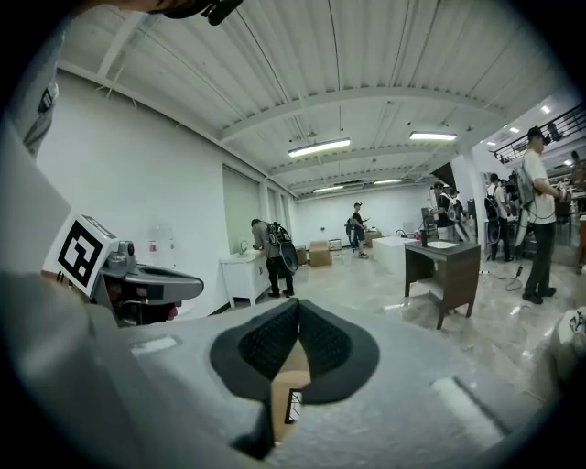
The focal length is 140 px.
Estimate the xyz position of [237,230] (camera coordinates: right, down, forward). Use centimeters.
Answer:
(-120.7, 0.2, 268.7)

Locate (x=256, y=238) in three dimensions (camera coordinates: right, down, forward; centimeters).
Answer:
(-67.2, 14.0, 226.1)

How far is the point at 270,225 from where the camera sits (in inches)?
86.41

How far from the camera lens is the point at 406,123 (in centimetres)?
189.6

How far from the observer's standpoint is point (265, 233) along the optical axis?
7.174ft

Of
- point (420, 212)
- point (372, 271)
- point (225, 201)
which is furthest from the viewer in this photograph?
point (420, 212)

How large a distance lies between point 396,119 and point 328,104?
1.543 metres

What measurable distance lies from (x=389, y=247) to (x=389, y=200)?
2910 millimetres

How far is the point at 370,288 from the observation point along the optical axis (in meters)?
2.081

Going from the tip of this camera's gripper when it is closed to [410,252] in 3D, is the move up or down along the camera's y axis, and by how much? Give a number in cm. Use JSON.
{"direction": "down", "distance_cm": 23.4}

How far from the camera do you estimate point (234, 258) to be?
195.9 cm

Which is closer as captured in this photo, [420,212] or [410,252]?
[410,252]

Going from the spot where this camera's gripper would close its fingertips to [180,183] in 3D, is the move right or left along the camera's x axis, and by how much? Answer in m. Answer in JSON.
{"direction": "left", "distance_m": 1.495}

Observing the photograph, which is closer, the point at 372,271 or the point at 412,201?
the point at 372,271

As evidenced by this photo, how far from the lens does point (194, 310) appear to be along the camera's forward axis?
1.365 m

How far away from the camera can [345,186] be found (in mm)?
4755

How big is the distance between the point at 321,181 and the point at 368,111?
300.7cm

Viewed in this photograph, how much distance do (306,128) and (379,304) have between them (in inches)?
121.47

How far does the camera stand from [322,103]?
1.442 m

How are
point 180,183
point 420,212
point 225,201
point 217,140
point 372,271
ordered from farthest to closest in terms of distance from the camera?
point 420,212, point 372,271, point 225,201, point 217,140, point 180,183

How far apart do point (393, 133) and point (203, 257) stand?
424.3cm

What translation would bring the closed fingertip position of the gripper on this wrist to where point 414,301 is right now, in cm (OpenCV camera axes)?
(155.2, 89.2, 127.7)

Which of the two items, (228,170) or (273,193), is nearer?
(228,170)

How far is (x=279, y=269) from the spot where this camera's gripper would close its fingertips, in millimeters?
2217

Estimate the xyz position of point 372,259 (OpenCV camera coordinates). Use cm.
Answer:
(217.3, 85.3, 368.7)

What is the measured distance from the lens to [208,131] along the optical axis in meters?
1.640

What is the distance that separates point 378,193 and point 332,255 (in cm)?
288.6
